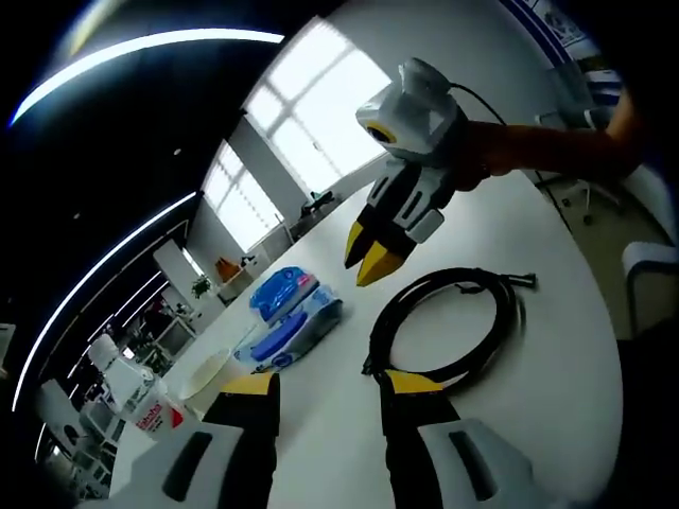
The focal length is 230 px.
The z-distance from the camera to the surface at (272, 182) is 336.7cm.
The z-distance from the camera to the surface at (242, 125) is 287.9cm.
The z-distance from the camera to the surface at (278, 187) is 336.7cm.
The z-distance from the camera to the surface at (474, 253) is 22.4cm.
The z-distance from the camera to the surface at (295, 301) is 40.8cm.
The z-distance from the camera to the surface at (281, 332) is 30.9cm.
